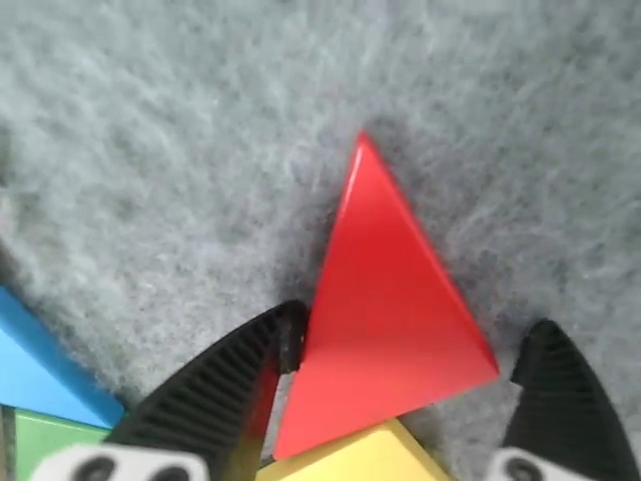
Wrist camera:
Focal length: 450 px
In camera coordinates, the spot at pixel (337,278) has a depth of ninety-nine millimetres.
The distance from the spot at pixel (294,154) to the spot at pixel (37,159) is fifty-four millimetres.
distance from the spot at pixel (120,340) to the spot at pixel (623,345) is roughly one hundred twenty-seven millimetres
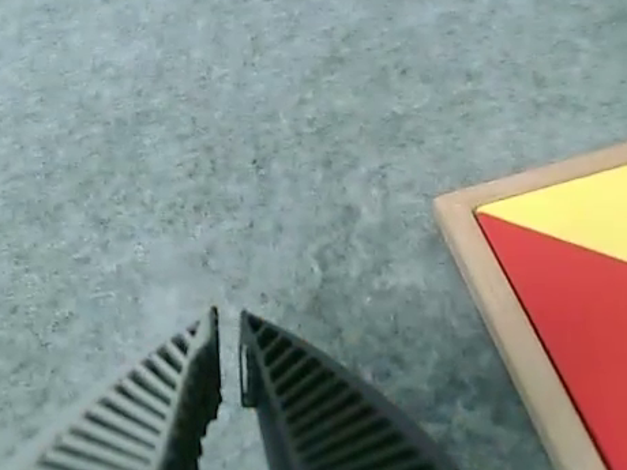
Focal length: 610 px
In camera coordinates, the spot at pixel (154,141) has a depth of two hundred fifty-two millimetres.
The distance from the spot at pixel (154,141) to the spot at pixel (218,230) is fifty-eight millimetres.
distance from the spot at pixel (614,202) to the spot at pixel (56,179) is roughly two hundred six millimetres
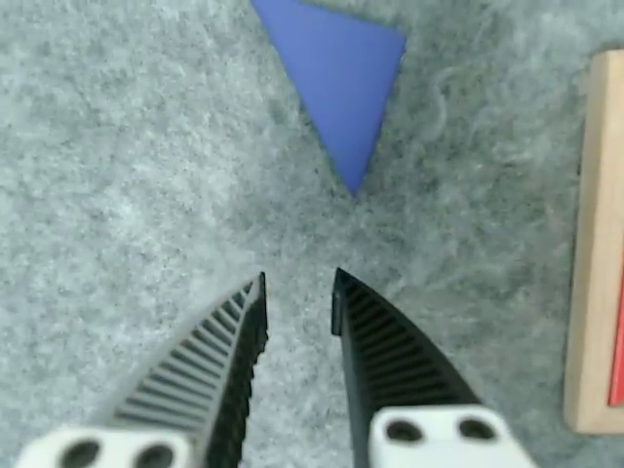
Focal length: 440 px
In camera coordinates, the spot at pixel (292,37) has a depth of one hundred twenty millimetres.
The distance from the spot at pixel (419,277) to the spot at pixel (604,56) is eighty-one millimetres.
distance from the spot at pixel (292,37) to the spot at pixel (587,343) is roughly one hundred twenty-five millimetres
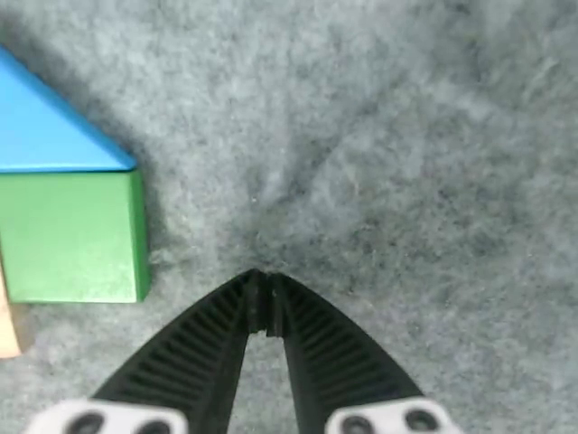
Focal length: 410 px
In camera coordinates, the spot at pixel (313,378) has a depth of eighty-six millimetres.
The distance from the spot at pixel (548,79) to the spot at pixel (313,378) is ninety-two millimetres.
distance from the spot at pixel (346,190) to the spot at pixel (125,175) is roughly fifty-seven millimetres
